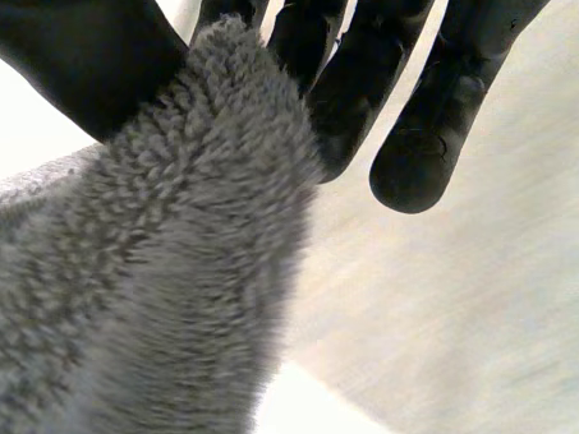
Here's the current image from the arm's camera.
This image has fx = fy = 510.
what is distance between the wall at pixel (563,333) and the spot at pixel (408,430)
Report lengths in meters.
roughly 0.198 m
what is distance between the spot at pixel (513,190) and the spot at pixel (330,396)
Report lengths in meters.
roughly 0.320 m
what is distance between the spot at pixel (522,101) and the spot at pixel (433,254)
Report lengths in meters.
roughly 0.193 m
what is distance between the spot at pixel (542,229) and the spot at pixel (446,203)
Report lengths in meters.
roughly 0.102 m
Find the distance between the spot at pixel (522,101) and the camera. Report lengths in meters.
roughly 0.565 m
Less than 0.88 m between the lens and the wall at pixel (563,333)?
yes
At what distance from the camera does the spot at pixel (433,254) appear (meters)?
roughly 0.596 m
